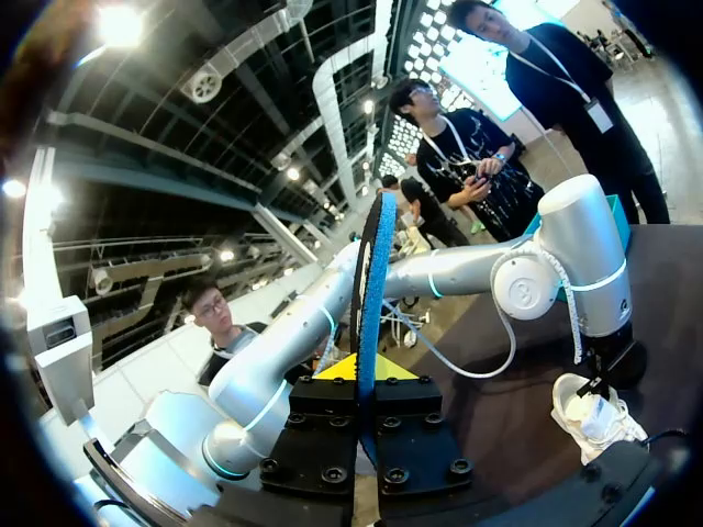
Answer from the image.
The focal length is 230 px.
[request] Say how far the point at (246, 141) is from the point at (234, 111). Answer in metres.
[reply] 1.03 m.
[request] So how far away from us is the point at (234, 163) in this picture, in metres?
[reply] 4.45 m.
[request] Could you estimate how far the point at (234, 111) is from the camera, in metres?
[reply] 3.17 m.
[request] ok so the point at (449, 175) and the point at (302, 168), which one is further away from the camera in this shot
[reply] The point at (302, 168).
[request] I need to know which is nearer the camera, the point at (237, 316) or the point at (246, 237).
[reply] The point at (237, 316).
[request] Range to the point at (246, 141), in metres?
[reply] 4.17 m.
